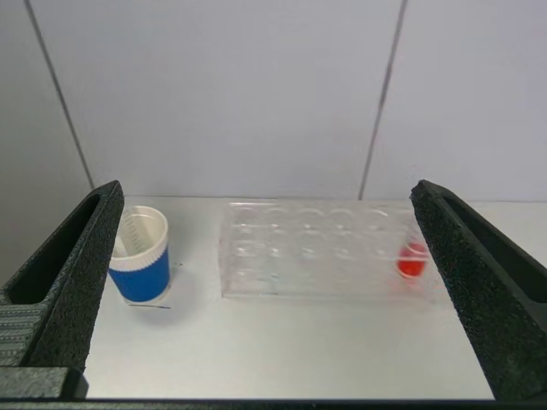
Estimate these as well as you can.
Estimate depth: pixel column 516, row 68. 17.5 in.
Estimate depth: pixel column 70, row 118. 18.4 in.
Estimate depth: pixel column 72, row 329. 3.2 in.
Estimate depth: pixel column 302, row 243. 18.7 in.
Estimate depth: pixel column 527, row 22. 16.3 in.
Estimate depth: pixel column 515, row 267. 3.6 in.
